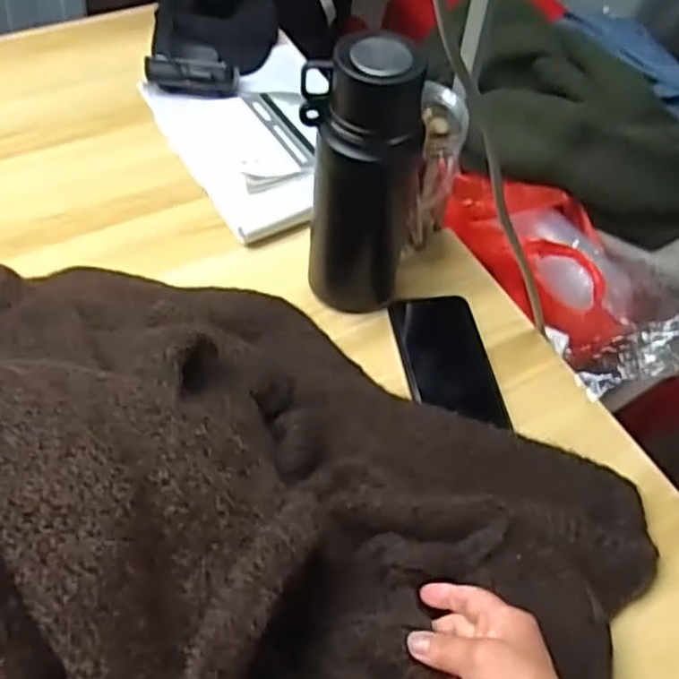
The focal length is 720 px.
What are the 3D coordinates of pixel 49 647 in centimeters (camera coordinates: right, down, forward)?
(-13.9, 14.8, 34.5)

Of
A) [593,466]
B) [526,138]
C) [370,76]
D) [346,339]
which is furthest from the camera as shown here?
[526,138]

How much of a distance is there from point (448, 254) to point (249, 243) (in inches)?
7.86

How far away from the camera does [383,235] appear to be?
61.1 cm

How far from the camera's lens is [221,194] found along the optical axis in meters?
0.739

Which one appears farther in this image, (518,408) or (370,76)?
(518,408)

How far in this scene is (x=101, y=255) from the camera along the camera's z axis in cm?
66.8

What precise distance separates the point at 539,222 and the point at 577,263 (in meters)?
0.086

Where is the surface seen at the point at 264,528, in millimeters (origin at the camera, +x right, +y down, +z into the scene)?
(-41, 104, 394)

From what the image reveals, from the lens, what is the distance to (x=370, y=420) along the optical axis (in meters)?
0.575

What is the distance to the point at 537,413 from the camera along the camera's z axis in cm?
61.1

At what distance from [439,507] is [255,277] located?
0.292 meters

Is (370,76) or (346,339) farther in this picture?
(346,339)

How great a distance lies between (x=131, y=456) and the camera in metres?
0.379

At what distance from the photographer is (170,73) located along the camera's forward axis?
801 mm

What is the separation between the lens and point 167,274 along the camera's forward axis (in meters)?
0.669

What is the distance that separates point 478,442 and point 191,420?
0.819 ft

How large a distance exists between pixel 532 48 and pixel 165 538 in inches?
30.21

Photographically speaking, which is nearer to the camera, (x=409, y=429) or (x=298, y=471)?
(x=298, y=471)

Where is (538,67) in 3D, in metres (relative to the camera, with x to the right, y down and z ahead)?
(0.247, -0.337, 0.889)

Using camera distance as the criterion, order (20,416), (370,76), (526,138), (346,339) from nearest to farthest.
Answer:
1. (20,416)
2. (370,76)
3. (346,339)
4. (526,138)

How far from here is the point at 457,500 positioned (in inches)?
20.17

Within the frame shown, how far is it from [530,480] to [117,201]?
533 mm
